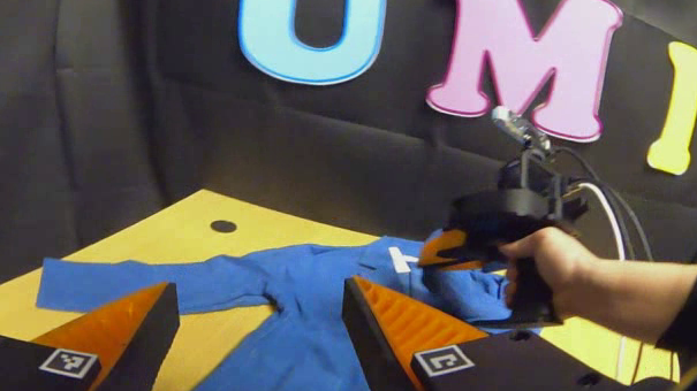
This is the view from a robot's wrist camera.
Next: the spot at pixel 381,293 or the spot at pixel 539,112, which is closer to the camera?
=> The spot at pixel 381,293.
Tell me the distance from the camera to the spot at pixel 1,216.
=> 55.7 centimeters.
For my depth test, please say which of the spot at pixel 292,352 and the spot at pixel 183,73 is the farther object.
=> The spot at pixel 183,73.
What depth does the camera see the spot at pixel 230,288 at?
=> 50.8 centimeters.
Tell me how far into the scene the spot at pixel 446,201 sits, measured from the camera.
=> 73.3 centimeters.
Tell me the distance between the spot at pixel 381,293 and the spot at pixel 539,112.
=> 59.6 centimeters.
